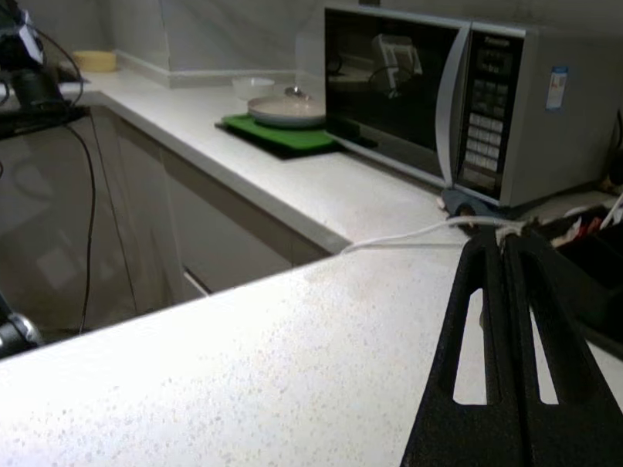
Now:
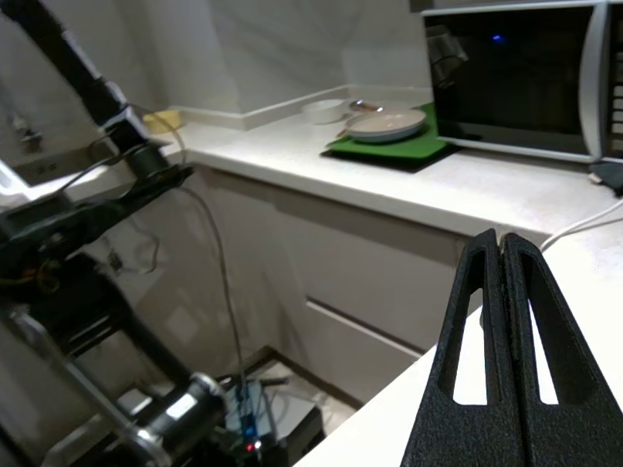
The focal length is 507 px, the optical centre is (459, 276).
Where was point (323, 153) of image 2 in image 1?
[217, 124]
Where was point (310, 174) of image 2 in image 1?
[188, 140]
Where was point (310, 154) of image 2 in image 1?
[206, 123]
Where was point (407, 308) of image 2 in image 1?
hidden
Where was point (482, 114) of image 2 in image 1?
[362, 117]
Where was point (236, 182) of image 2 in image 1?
[137, 134]
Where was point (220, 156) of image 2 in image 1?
[122, 104]
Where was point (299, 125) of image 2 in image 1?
[226, 96]
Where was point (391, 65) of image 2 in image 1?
hidden
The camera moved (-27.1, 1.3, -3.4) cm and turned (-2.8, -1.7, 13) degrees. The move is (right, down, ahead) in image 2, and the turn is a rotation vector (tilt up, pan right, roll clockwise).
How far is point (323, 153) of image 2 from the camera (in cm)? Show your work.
Same point in image 1: (217, 124)
Lens distortion: small
With the camera's turn undone = (217, 124) rotated by (2.8, 1.7, -13) degrees = (202, 156)
Parallax in x = 202 − 323 = -121 px
Pixels from centre = 202 − 459 = -257 px
Depth = (focal length × move right − pixels from centre × move ahead) / parallax = (507 × (-27.1) − (-257) × (-3.4)) / (-121) = (-13739.7 − 873.8) / (-121) = -14613.5 / (-121) = 120.8 cm
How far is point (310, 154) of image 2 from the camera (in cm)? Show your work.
Same point in image 1: (206, 123)
Lens distortion: small
With the camera's turn undone = (206, 123) rotated by (2.8, 1.7, -13) degrees = (191, 158)
Parallax in x = 191 − 310 = -119 px
Pixels from centre = 191 − 459 = -268 px
Depth = (focal length × move right − pixels from centre × move ahead) / parallax = (507 × (-27.1) − (-268) × (-3.4)) / (-119) = (-13739.7 − 911.2) / (-119) = -14650.9 / (-119) = 123.1 cm
